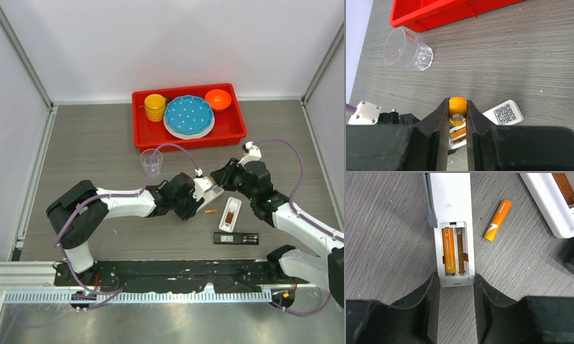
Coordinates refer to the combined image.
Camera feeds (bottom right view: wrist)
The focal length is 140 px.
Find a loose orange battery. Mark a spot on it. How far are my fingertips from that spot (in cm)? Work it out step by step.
Where the fingertips would meet: pixel (457, 276), depth ≈ 14.9 cm
Loose orange battery: pixel (497, 221), depth ≈ 13.8 cm
Ahead = object depth - fingertip depth = 13.8 - 14.9 = -1.1 cm
Right of the fingertips ≈ 4.0 cm
Down from the fingertips ≈ -5.6 cm
Distance = √(ahead² + right² + down²) = √((-1.1)² + 4.0² + (-5.6)²) = 7.0 cm
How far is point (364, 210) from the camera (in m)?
0.136
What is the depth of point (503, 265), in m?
0.156
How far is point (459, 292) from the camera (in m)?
0.158
